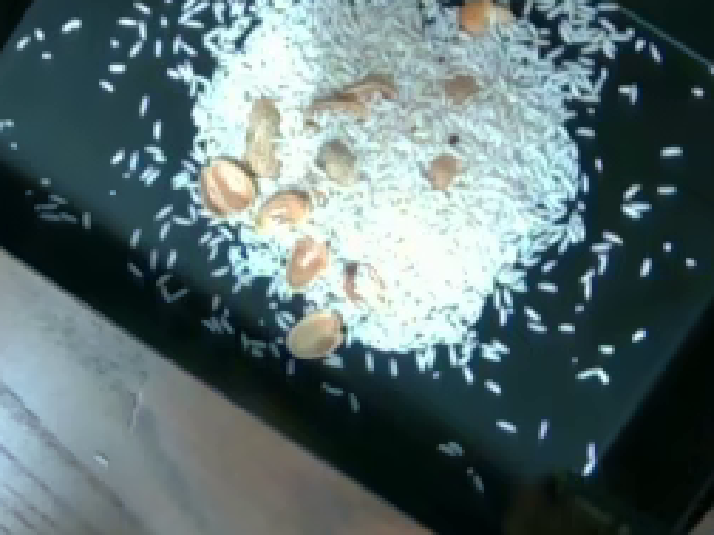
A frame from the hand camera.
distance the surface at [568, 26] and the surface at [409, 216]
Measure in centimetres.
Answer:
8.2 cm
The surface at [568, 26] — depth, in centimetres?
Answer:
32.5 cm
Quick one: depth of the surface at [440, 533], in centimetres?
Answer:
31.1 cm
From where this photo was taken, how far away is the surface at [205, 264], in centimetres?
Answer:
31.5 cm
